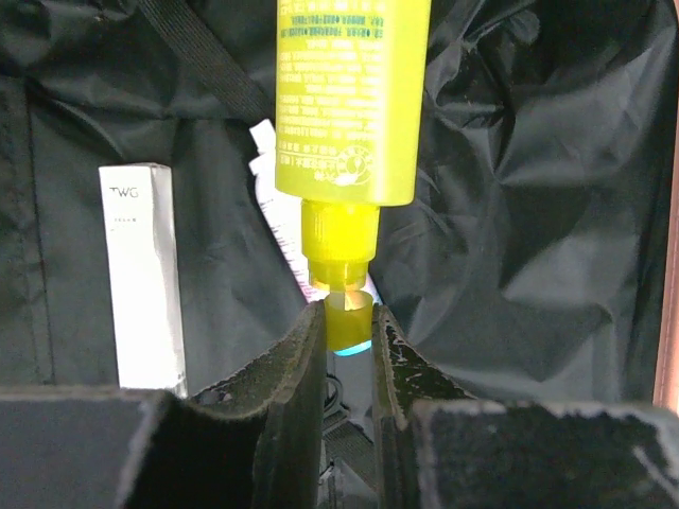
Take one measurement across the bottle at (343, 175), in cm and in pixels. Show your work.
True size ≈ 4.0 cm
Edge pixels: (275, 174), (413, 177)
Size in pixels = √((413 - 275)² + (177 - 174)²) = 138 px
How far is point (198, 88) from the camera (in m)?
0.269
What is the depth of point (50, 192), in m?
0.271
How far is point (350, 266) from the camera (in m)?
0.136
